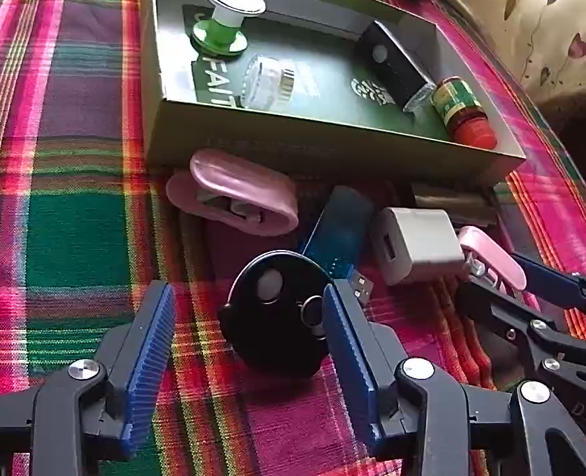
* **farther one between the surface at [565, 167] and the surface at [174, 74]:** The surface at [565, 167].
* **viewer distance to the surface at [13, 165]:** 128 mm.
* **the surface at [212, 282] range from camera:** 147 mm.
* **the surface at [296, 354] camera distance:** 135 mm.
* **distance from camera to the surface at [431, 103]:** 290 mm.
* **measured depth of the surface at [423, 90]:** 248 mm.
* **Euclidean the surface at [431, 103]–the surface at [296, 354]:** 235 mm.
